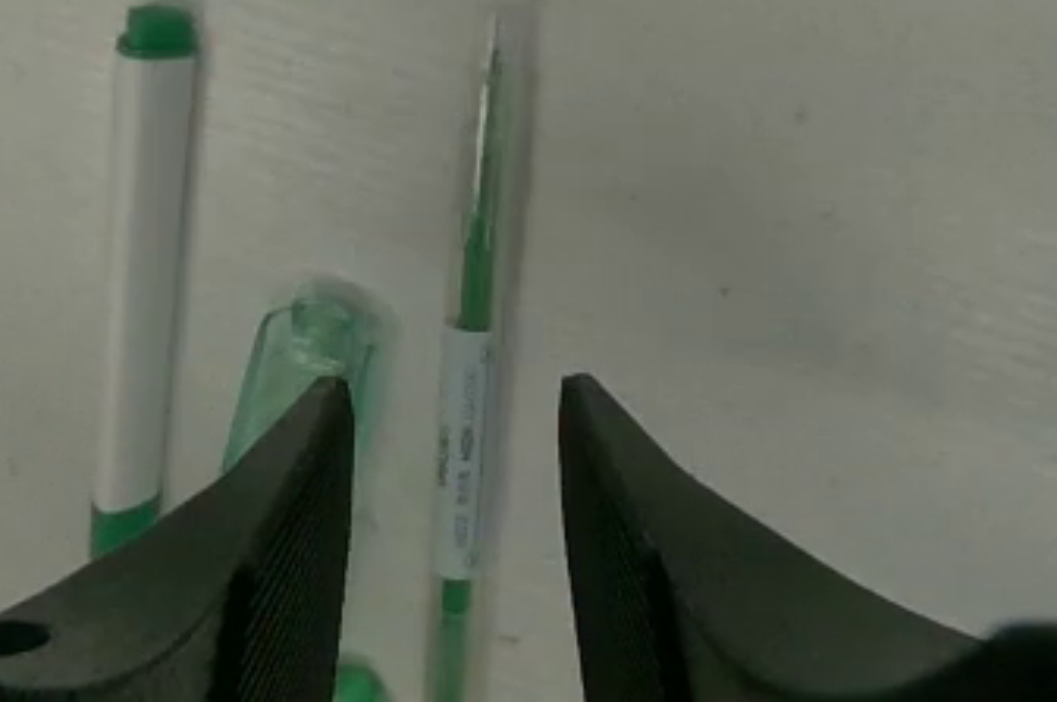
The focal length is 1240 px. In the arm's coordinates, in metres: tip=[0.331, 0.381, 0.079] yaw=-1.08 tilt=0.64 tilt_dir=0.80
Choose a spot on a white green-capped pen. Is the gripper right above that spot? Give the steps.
White green-capped pen: at (139, 277)
Going straight down, the gripper lands at: (537, 250)
Offset right in the image ≈ -0.069 m
Offset up in the image ≈ -0.008 m
Image right, in the arm's axes = (cos(yaw), sin(yaw)) = (cos(-1.08), sin(-1.08)) = (0.471, -0.882)
Image up, in the arm's axes = (-sin(yaw), cos(yaw)) = (0.882, 0.471)
Move = offset right · image right + offset up · image up = -0.069 · (0.471, -0.882) + (-0.008) · (0.882, 0.471) = (-0.040, 0.057) m
Target = tip + move = (0.331, 0.381) + (-0.040, 0.057) = (0.291, 0.438) m
Distance to move = √((-0.040)² + 0.057²) = 0.070 m
Lined up (within 0.02 m)? 0.070 ≥ 0.02, so no
